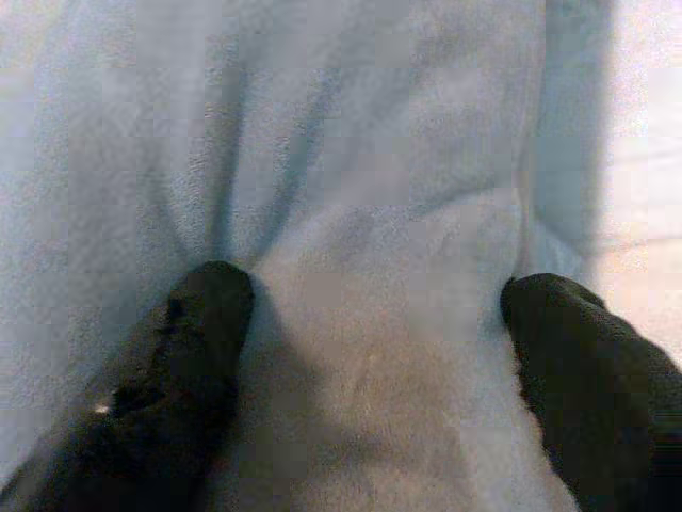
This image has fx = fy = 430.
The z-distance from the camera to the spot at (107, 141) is 9.0 centimeters.
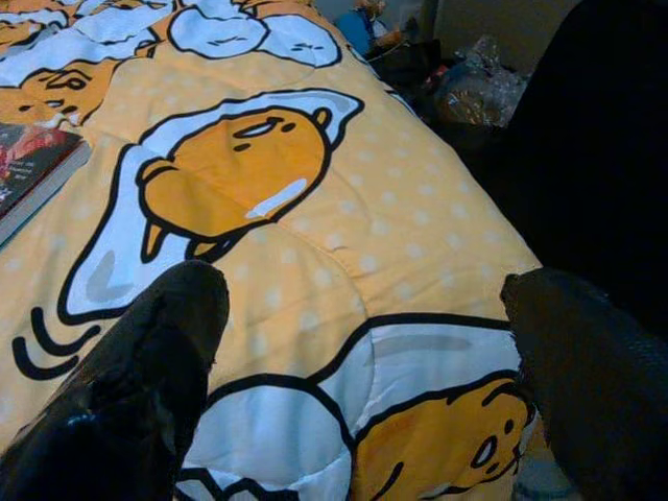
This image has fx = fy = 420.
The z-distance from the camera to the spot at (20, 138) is 32.8 centimeters.
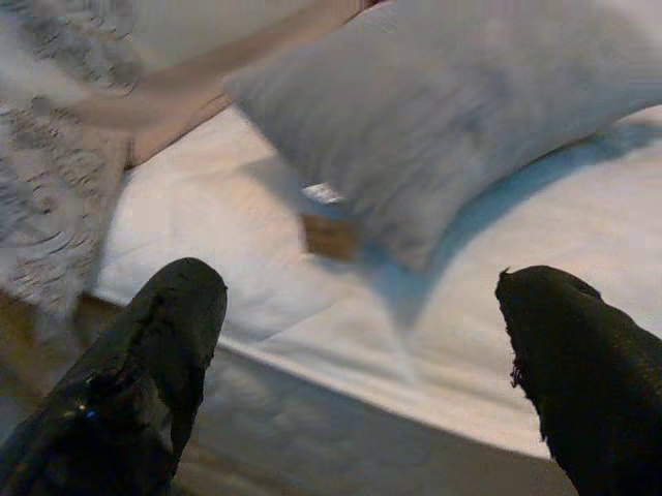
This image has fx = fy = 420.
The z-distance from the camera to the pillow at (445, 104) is 29.8 centimeters.
